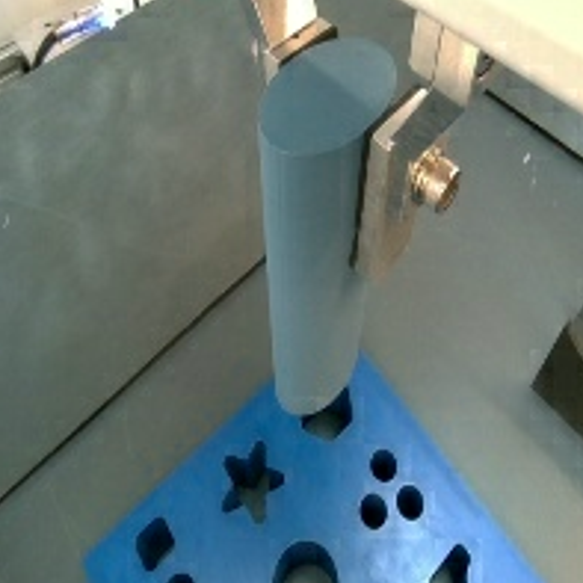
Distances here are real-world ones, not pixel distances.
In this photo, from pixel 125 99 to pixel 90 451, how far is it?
23.4 centimetres

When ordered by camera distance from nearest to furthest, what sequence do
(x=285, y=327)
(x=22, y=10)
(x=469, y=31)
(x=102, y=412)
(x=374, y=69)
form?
(x=469, y=31)
(x=374, y=69)
(x=285, y=327)
(x=102, y=412)
(x=22, y=10)

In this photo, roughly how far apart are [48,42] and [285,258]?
2.174 feet

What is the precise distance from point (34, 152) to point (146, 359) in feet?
0.529

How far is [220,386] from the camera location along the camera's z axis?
1.401 feet

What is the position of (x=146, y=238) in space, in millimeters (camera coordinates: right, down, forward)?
(-132, -36, 428)

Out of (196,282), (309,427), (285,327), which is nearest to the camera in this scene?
(285,327)

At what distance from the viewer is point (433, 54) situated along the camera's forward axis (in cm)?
10.0

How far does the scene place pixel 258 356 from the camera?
1.439ft

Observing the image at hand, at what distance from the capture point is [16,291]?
0.379m

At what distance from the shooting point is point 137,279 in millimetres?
426

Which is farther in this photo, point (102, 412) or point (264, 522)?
point (102, 412)

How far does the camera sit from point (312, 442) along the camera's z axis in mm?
343

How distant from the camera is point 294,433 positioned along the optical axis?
0.346 metres

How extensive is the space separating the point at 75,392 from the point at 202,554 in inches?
6.82

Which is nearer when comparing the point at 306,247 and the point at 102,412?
the point at 306,247

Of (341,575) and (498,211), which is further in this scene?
(498,211)

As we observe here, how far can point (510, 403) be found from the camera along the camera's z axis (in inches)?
15.66

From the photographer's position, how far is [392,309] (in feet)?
1.482

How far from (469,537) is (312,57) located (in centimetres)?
26.9

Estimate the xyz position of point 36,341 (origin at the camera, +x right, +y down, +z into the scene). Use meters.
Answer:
(-0.211, 0.031, 0.388)

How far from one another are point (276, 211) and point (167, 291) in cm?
33.2

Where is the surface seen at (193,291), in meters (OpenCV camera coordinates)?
(-0.095, 0.000, 0.455)
